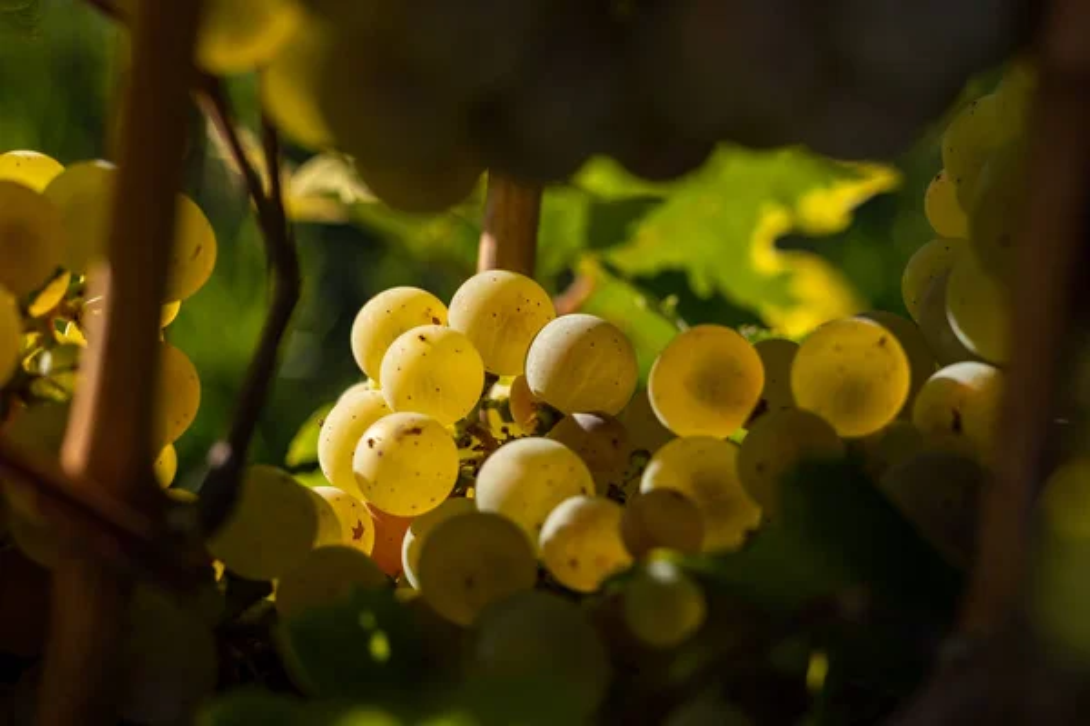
Along the viewing direction, how far away is the green grape located at x=544, y=647?
a: 132 millimeters
b: 215 millimeters
b
